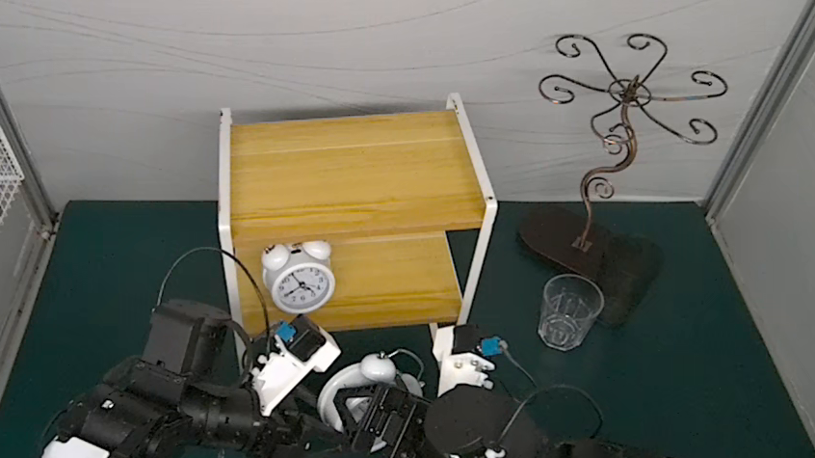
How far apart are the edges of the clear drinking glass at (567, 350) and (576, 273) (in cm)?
11.5
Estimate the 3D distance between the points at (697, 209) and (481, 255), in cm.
67.0
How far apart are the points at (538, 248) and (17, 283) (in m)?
0.874
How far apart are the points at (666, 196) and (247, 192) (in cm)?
82.8
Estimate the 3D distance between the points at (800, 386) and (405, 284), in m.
0.649
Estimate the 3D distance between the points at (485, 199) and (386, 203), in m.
0.107
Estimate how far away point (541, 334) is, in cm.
106.5
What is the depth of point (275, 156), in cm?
83.6
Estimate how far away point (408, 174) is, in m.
0.821
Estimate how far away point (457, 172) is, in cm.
83.0
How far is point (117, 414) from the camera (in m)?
0.547
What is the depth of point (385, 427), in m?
0.612
